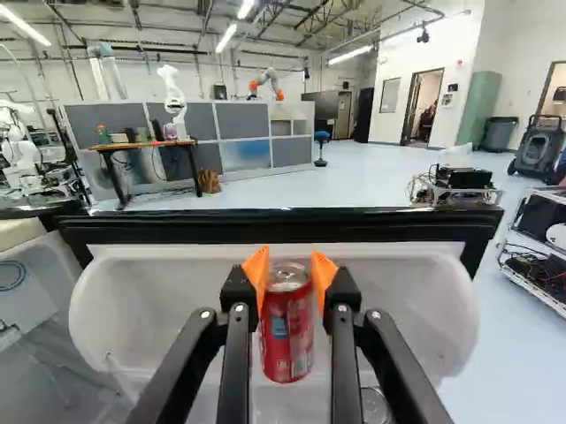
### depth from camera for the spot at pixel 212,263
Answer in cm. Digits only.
23

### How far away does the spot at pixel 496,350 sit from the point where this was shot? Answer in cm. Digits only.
88

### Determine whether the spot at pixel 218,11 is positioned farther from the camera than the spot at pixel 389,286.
yes

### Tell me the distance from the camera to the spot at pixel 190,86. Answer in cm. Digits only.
686

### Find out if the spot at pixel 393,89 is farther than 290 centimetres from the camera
yes

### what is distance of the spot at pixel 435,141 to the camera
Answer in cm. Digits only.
621

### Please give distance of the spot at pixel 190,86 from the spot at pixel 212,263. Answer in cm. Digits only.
860

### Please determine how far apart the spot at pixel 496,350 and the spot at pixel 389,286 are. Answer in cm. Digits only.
112

